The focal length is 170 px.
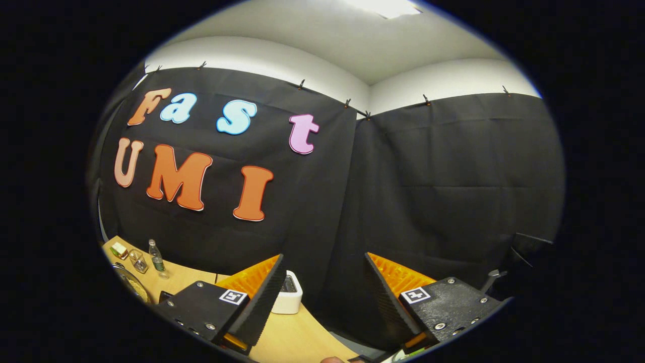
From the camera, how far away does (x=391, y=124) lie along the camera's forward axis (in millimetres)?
833

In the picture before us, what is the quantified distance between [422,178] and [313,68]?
76.97 inches

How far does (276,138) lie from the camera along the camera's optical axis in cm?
77.1

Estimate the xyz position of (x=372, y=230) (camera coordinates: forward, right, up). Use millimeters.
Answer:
(799, 260, -271)

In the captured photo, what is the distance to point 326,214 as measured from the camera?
3.028ft

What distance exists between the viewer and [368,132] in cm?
97.2

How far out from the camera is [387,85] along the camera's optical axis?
1.613m

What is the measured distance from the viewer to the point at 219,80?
0.577 meters

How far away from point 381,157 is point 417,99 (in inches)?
42.71

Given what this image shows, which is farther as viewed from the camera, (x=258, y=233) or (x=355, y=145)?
(x=355, y=145)

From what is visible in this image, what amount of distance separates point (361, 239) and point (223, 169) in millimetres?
822

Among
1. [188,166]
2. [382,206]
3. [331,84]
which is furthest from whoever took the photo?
[331,84]

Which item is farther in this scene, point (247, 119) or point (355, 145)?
point (355, 145)

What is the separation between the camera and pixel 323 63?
1.585 m

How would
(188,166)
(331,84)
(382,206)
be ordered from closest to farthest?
(188,166) → (382,206) → (331,84)

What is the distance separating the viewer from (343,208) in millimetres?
999

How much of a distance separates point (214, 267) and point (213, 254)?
0.278 ft

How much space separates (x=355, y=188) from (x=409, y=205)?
0.368 m

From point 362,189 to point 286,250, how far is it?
58.2 cm

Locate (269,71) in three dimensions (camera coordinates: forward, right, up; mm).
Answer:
(1295, -595, 1444)

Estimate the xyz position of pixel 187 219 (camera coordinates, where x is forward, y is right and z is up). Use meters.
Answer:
(0.560, -0.656, -0.186)

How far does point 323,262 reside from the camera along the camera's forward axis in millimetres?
913
